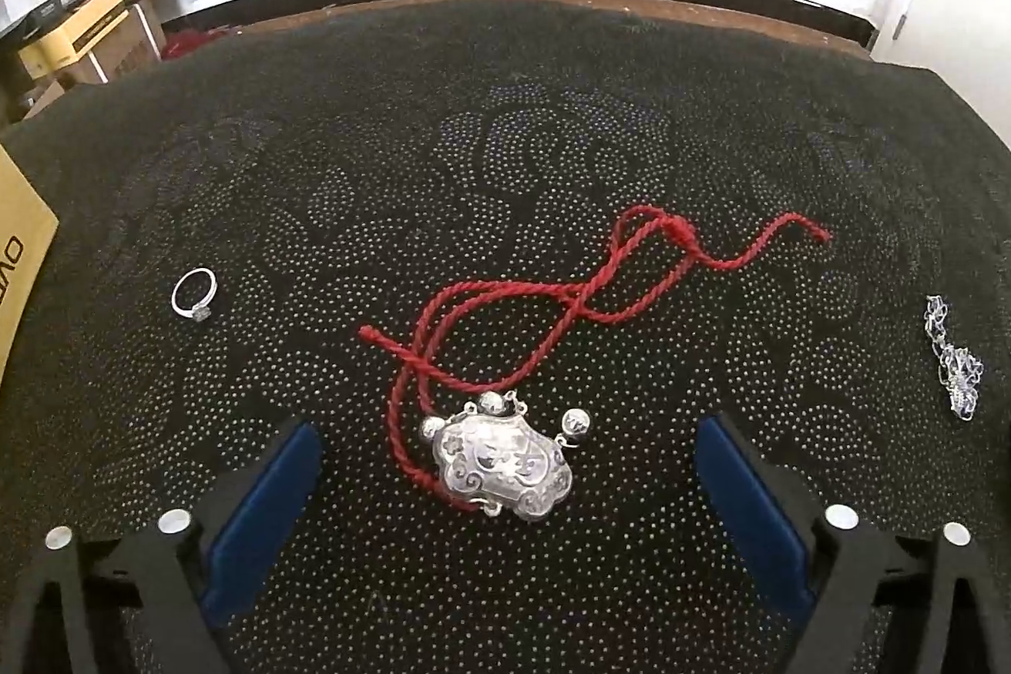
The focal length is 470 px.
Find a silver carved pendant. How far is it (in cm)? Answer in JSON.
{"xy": [494, 462], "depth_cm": 10.1}
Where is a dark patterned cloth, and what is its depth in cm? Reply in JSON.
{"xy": [348, 166], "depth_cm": 16.7}
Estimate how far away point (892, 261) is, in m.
0.142
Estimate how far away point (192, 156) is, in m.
0.179
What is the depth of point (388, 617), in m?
0.090
